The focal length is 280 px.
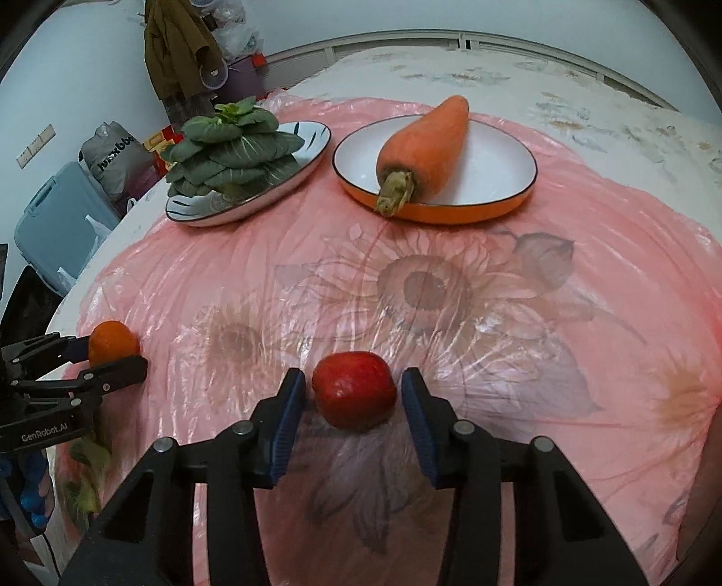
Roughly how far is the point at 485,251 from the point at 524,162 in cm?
10.4

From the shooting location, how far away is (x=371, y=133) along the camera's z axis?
0.23m

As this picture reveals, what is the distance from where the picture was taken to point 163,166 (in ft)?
3.71

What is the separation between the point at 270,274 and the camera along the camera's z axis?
0.548 feet

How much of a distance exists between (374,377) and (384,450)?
3.5 cm

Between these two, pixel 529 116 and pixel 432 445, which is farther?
pixel 529 116

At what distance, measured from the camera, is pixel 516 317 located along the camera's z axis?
123 mm

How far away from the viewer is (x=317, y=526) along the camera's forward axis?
0.09 metres

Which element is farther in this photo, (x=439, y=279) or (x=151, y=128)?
(x=151, y=128)

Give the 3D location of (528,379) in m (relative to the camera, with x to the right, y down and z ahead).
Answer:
(0.080, 0.035, 0.106)

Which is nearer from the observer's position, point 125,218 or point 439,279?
point 439,279

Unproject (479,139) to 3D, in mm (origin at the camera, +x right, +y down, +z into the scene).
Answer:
(118, -152, 209)

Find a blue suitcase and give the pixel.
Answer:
[59,225]

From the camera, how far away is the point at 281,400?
92mm

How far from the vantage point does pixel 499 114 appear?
25.7cm

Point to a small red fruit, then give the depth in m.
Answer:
[354,390], 0.099 m

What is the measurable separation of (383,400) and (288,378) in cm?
3.9

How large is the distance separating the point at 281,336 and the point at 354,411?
0.202 feet

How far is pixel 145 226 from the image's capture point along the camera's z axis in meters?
0.27
